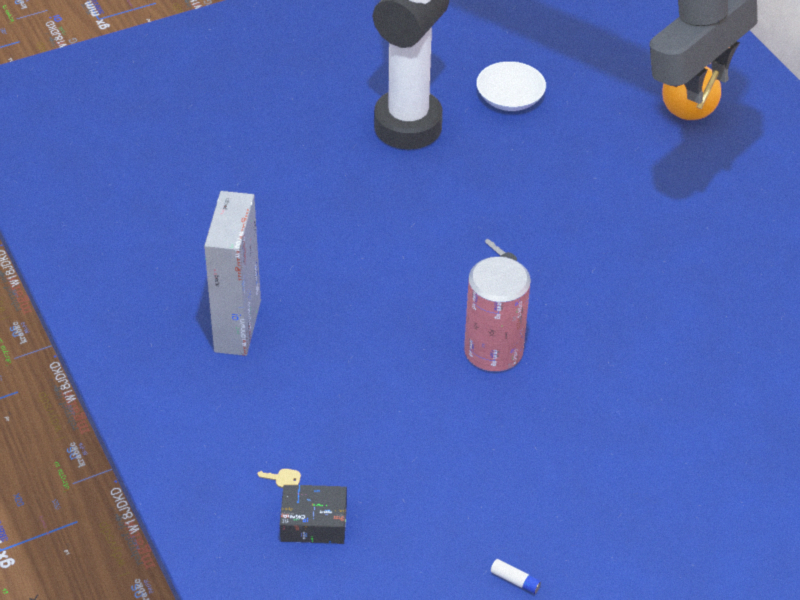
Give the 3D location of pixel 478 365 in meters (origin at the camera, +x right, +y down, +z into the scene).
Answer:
(0.087, 0.072, 1.945)

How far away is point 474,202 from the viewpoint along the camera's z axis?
213.3 cm

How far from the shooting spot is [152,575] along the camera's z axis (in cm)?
256.8

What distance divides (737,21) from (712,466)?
1.560 feet

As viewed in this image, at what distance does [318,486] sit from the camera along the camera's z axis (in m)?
1.801

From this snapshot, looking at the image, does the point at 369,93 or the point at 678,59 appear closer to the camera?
the point at 678,59

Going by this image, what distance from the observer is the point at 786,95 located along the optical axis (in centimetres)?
227.8

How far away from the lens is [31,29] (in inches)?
134.73

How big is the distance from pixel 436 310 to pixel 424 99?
30.2cm

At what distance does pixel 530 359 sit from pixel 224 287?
0.352 meters

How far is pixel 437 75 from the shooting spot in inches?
90.34

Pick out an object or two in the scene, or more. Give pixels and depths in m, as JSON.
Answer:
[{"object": "box", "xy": [233, 272], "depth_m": 1.862}, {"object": "key", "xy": [282, 477], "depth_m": 1.842}]

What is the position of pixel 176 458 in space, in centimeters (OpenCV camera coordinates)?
(-23.6, 16.8, 186.1)

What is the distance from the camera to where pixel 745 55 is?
7.653 feet

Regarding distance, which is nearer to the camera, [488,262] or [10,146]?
[488,262]

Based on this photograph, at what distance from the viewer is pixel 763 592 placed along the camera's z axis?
1.758m

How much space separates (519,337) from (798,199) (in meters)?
0.452
